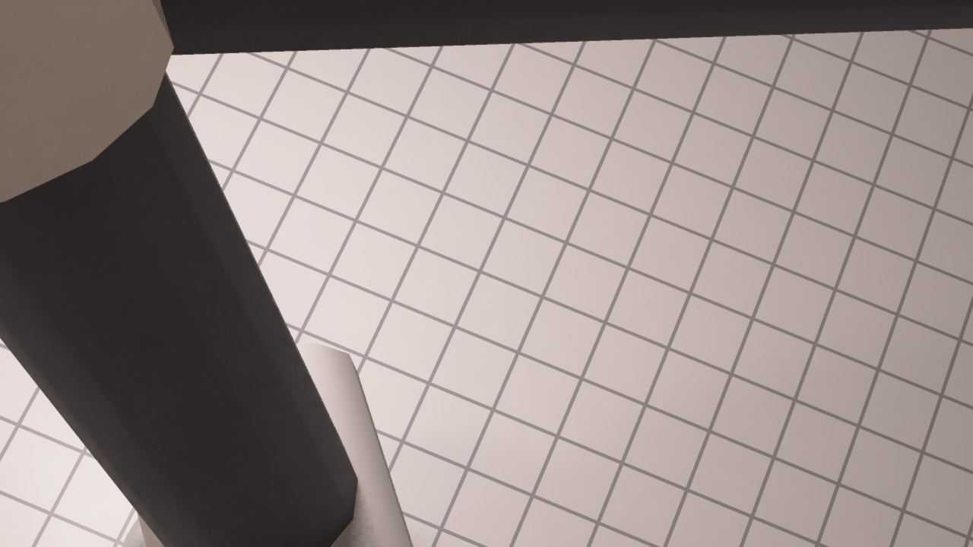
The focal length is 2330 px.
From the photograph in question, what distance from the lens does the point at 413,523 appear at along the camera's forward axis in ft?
3.636

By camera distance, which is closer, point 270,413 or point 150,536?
point 270,413

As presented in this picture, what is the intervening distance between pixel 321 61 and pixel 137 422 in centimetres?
51.0

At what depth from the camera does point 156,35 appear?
1.663 feet

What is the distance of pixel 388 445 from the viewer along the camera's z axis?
1.125 metres

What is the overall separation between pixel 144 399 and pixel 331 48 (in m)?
0.175

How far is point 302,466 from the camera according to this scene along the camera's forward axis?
0.843m

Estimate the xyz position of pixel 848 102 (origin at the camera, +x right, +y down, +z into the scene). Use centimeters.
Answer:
(19.4, -9.1, 124.7)

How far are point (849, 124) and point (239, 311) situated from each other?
592 millimetres

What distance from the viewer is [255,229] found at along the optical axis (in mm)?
1170

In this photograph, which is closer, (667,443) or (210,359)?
(210,359)

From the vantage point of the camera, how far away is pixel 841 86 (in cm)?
125.1

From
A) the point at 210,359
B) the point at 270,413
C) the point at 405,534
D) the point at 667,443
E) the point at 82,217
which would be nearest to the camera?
the point at 82,217

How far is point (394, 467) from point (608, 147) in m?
0.216

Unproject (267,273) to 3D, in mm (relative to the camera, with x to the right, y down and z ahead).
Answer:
(-109, 0, 1160)

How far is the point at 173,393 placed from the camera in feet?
2.366

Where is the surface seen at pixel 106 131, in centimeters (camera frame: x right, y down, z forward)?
(-8.8, -3.3, 53.6)

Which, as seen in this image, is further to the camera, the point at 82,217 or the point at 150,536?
the point at 150,536

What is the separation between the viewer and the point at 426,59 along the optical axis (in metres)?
1.228

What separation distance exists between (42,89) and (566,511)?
643mm

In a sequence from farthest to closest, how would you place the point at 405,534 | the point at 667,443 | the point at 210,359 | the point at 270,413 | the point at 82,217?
the point at 667,443 → the point at 405,534 → the point at 270,413 → the point at 210,359 → the point at 82,217

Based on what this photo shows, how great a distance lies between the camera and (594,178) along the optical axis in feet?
3.960

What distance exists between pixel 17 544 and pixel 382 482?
0.219 m
